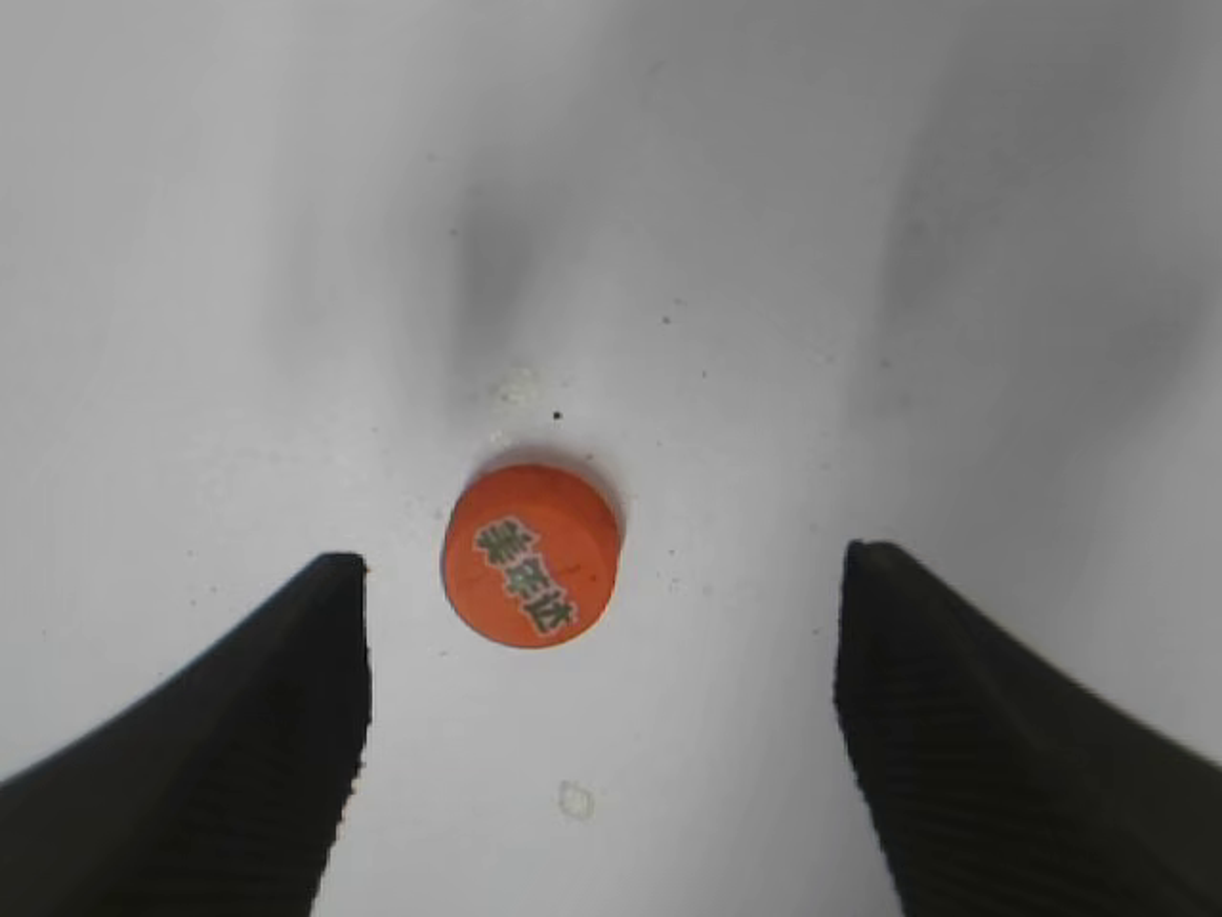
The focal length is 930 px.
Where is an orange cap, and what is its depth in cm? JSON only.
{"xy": [531, 539], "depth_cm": 14.1}
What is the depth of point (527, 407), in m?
0.144
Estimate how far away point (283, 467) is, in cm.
15.1
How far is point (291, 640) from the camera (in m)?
0.094
